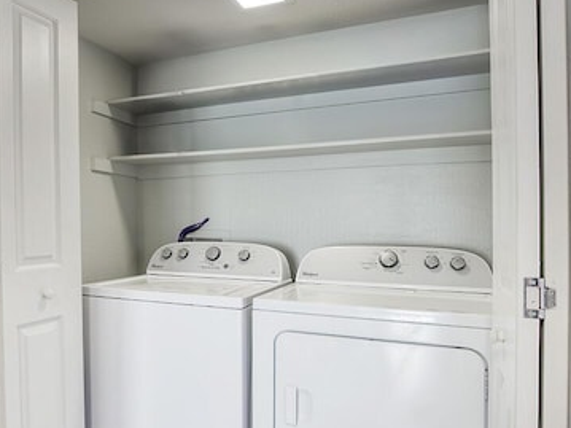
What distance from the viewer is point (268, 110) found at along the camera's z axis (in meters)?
2.56

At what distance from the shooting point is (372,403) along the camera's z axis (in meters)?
1.51

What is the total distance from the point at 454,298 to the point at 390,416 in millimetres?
540

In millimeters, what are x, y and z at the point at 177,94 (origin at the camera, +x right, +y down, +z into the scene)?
(-586, -635, 2288)

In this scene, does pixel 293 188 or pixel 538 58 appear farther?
pixel 293 188

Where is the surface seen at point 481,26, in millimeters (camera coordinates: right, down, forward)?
(862, -863, 2266)

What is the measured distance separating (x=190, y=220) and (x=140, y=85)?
948 mm

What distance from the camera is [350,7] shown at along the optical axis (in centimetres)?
221

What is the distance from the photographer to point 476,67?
2181 millimetres

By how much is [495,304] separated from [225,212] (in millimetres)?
1541

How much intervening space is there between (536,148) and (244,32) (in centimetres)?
178

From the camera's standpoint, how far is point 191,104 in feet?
8.45

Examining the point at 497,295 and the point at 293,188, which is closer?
the point at 497,295

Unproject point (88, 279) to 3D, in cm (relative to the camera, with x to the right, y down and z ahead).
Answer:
(-108, 36, 225)

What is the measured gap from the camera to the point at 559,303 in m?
1.03

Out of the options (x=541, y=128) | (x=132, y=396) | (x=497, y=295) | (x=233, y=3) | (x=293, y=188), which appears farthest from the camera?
(x=293, y=188)

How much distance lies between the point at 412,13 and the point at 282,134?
33.3 inches

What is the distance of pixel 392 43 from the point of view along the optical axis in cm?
238

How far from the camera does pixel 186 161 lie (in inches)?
101

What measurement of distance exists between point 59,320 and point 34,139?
0.70 metres

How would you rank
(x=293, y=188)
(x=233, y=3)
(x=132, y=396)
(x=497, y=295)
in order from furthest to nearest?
(x=293, y=188) > (x=233, y=3) > (x=132, y=396) > (x=497, y=295)

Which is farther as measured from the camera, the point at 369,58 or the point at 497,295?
the point at 369,58

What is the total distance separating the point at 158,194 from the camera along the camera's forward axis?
2.70 metres
